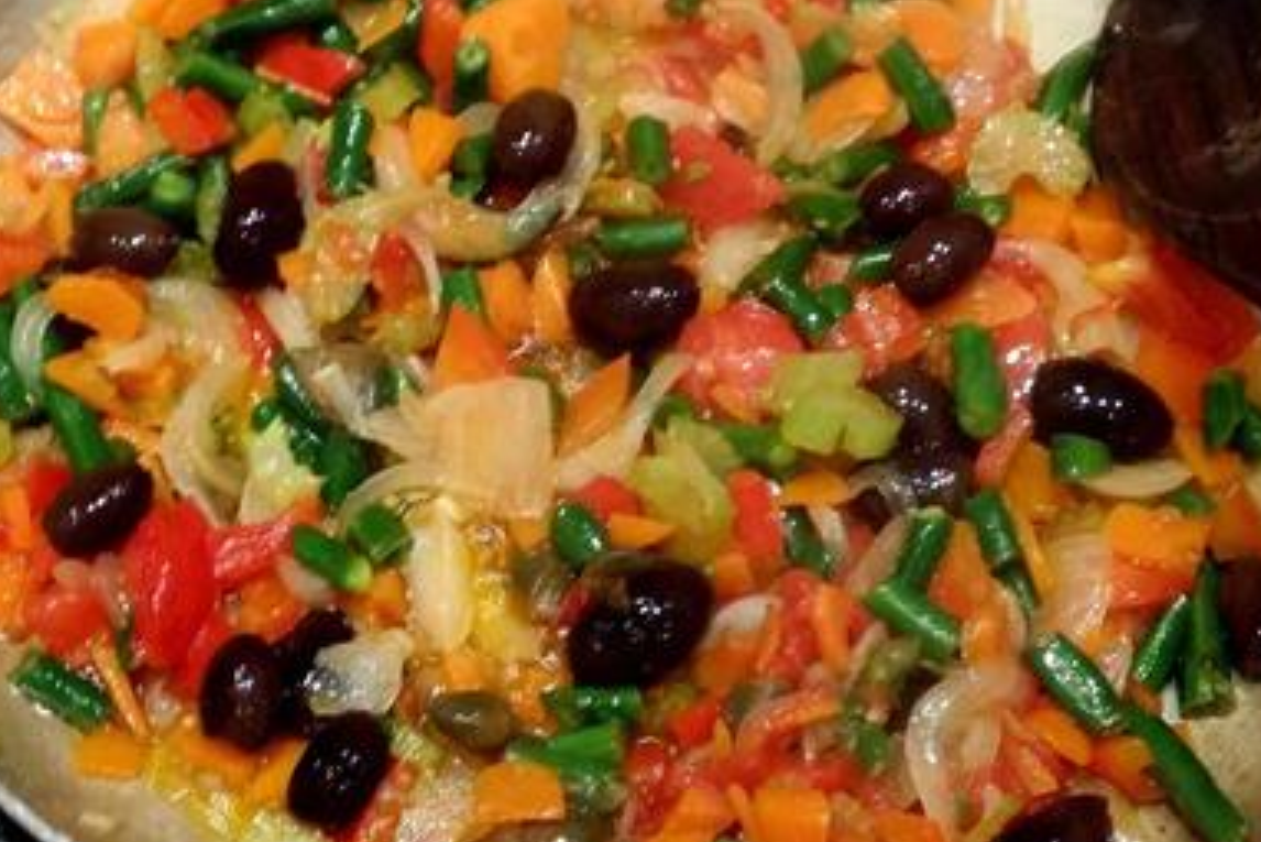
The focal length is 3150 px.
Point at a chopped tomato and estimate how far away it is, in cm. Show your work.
Location: (170, 582)
Edges: (166, 668), (173, 503)
Span in pixels = sqrt((173 - 166)**2 + (668 - 503)**2) = 165 px
Physical span ~ 2.5 cm
Depth = focal length * physical span / span in pixels = 3150 * 2.5 / 165 = 47.7 cm
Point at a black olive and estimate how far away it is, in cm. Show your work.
Location: (638, 619)
Edges: (572, 671), (698, 572)
Span in pixels = sqrt((698 - 572)**2 + (671 - 572)**2) = 160 px
Physical span ~ 2.4 cm
Depth = focal length * physical span / span in pixels = 3150 * 2.4 / 160 = 47.2 cm
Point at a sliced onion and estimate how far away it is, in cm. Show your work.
Location: (622, 434)
Edges: (569, 490), (684, 354)
Span in pixels = sqrt((684 - 569)**2 + (490 - 354)**2) = 178 px
Physical span ~ 2.8 cm
Depth = focal length * physical span / span in pixels = 3150 * 2.8 / 178 = 49.6 cm
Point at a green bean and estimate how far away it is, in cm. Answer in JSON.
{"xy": [1190, 787], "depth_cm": 46.5}
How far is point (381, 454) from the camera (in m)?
0.497
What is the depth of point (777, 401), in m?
0.495
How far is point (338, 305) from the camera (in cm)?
50.6
